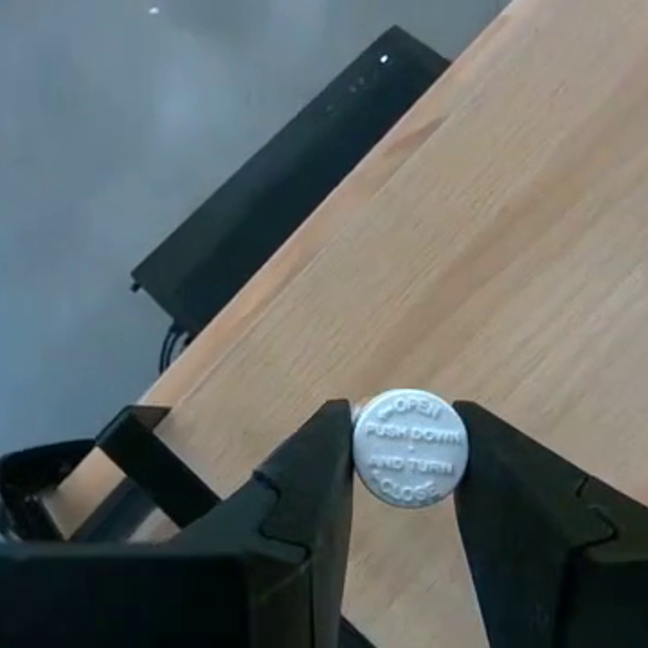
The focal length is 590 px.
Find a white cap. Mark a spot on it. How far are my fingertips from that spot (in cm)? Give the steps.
Where the fingertips would meet: pixel (412, 431), depth ≈ 11.0 cm
White cap: pixel (409, 423), depth ≈ 9.1 cm
Forward = object depth - fingertip depth = 9.1 - 11.0 = -1.9 cm
Right of the fingertips ≈ -0.2 cm
Down from the fingertips ≈ -0.4 cm
Distance = √(forward² + right² + down²) = √((-1.9)² + (-0.2)² + (-0.4)²) = 2.0 cm
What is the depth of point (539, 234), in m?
0.18
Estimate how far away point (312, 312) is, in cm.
17.3
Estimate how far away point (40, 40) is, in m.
1.25
